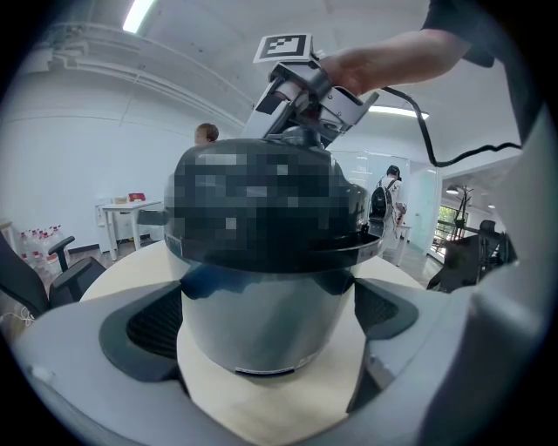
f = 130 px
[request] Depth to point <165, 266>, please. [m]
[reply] ~0.319 meters.
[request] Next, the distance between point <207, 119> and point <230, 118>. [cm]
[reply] ~59.4 centimeters.
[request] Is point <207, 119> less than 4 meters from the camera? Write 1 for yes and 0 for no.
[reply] 1
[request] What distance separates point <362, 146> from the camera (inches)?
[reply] ~114.1 inches.
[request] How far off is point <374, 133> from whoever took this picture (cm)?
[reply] ~265.7 centimeters.
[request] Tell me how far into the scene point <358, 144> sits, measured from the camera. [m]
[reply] ~2.925 meters.
